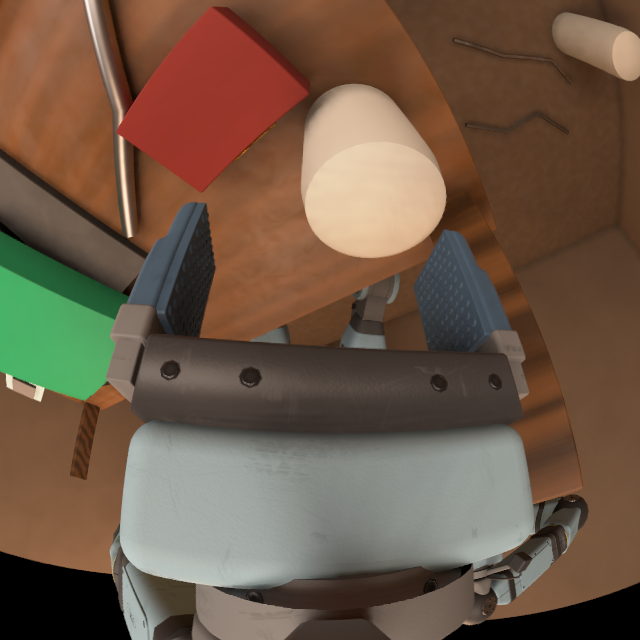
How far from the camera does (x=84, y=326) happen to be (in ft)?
1.236

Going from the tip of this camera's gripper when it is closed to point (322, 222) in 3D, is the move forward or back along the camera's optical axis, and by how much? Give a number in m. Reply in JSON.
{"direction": "forward", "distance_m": 0.043}

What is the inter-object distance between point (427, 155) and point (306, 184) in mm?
69

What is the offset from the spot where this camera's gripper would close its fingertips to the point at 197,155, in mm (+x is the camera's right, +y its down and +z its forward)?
(-102, -104, 89)

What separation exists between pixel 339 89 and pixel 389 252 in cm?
14.7

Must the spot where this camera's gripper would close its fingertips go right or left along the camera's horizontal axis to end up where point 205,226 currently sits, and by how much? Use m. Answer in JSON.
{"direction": "left", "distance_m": 0.045}

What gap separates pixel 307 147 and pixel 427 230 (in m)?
0.093

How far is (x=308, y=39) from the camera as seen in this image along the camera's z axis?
0.173 metres

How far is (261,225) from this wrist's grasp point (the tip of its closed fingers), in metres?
0.233

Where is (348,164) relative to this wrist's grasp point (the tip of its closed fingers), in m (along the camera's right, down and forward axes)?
(0.013, -0.047, 0.015)

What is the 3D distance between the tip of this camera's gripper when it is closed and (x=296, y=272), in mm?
280

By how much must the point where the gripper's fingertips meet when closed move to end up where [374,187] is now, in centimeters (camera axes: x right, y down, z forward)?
(2.6, -3.8, 2.1)

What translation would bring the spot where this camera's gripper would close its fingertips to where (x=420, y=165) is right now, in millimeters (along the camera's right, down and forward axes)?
(51, -50, 14)

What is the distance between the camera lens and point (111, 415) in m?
1.836

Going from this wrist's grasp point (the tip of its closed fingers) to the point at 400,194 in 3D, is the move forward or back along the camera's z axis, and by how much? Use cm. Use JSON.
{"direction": "forward", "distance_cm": 2.4}

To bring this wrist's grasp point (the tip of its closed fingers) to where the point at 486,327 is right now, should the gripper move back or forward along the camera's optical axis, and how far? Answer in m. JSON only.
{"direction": "back", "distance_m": 0.037}

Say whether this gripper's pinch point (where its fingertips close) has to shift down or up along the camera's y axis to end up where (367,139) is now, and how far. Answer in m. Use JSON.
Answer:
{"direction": "up", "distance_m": 0.061}

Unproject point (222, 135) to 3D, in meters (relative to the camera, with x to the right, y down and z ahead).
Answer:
(-0.076, -0.144, 0.204)

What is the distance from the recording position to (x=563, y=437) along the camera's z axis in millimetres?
148

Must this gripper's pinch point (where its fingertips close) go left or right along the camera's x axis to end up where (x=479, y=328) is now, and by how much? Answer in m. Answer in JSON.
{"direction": "right", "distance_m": 0.051}
